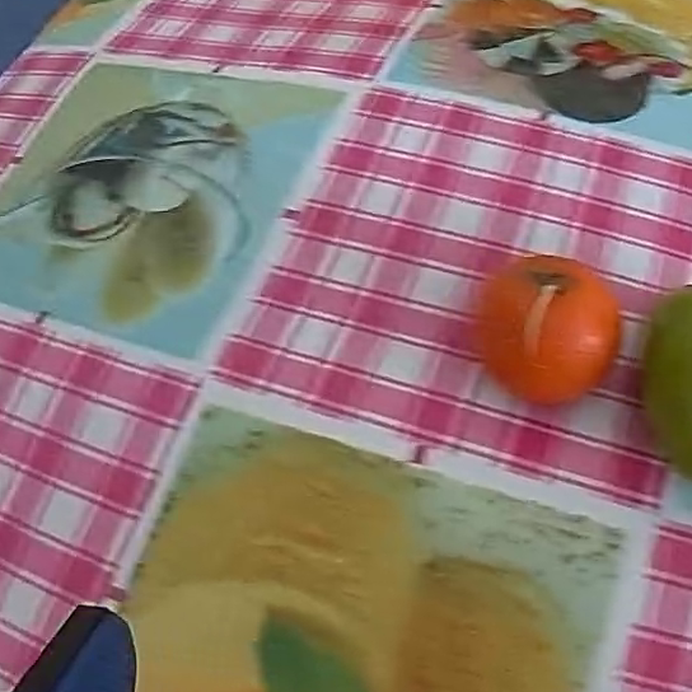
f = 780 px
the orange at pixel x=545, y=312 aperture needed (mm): 34
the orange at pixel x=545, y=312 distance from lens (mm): 181
